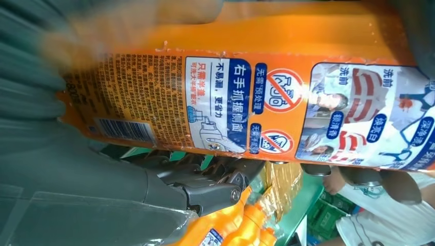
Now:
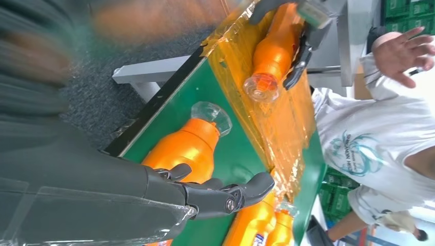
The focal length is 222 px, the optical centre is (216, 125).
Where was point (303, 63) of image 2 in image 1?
moved
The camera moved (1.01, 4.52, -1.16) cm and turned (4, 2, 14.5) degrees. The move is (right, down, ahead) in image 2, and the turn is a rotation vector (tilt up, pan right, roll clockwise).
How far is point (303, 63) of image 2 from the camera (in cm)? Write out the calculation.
In image 1: it moved, so can't triangulate
Depth ≈ 38.4 cm
